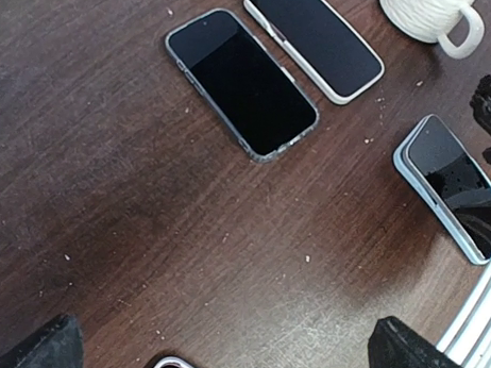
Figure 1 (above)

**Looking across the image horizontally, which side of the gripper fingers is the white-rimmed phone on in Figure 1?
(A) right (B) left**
A

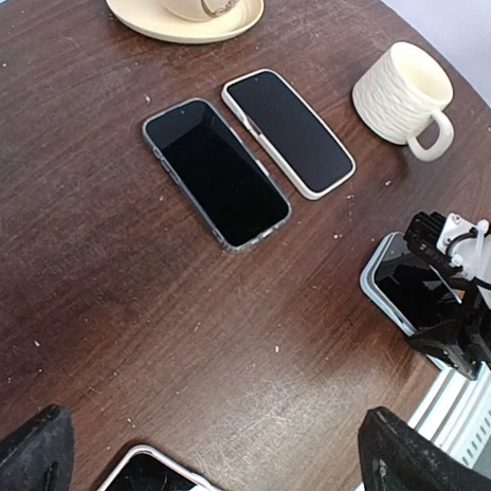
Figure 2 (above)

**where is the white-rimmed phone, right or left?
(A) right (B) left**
B

